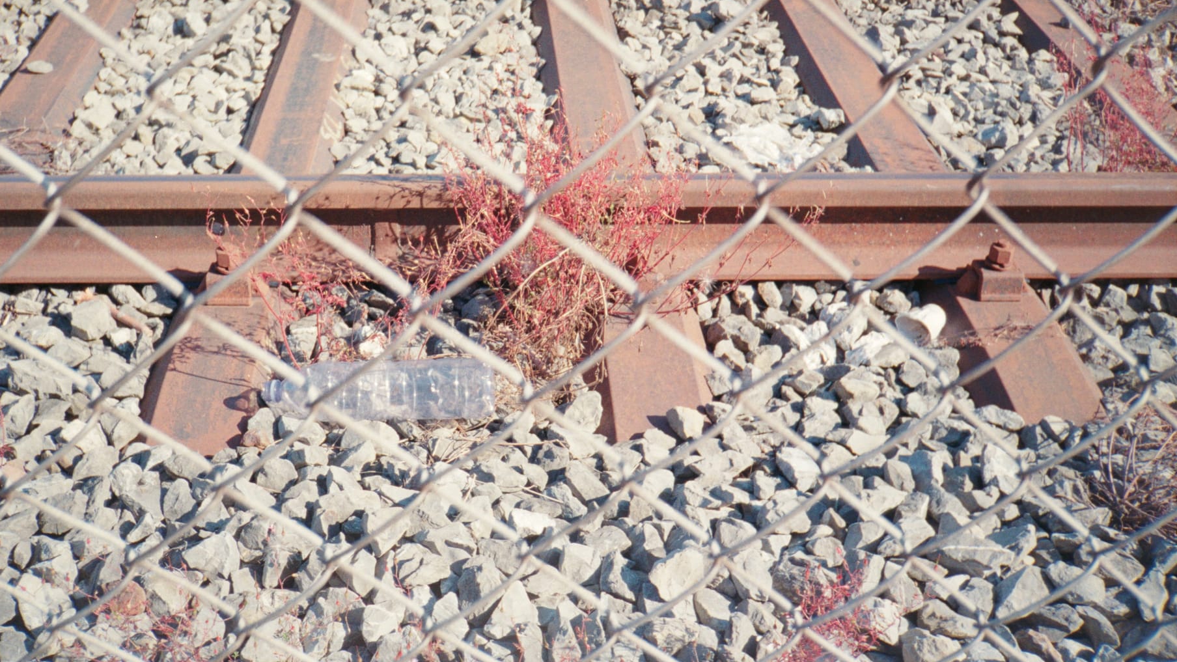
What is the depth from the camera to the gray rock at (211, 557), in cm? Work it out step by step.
Edges: (188, 566), (235, 540)
Actual size across the view ≈ 11.9 cm
Apparent size = √((235 − 188)² + (566 − 540)²) = 54 px
Focal length ≈ 970 px
Distance = focal length × actual size ÷ apparent size = 970 × 11.9 ÷ 54 = 213.8 cm
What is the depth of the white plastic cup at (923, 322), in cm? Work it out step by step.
Edges: (894, 322), (946, 322)
Actual size across the view ≈ 16.4 cm
Apparent size = 946 − 894 = 52 px
Distance = focal length × actual size ÷ apparent size = 970 × 16.4 ÷ 52 = 305.9 cm
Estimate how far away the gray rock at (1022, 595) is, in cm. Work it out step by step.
Edges: (995, 610), (1047, 585)
Actual size across the view ≈ 12.6 cm
Apparent size = √((1047 − 995)² + (610 − 585)²) = 58 px
Distance = focal length × actual size ÷ apparent size = 970 × 12.6 ÷ 58 = 210.7 cm
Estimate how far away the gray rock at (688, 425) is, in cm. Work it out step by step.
Edges: (666, 418), (705, 418)
Actual size across the view ≈ 10.7 cm
Apparent size = 705 − 666 = 39 px
Distance = focal length × actual size ÷ apparent size = 970 × 10.7 ÷ 39 = 266.1 cm
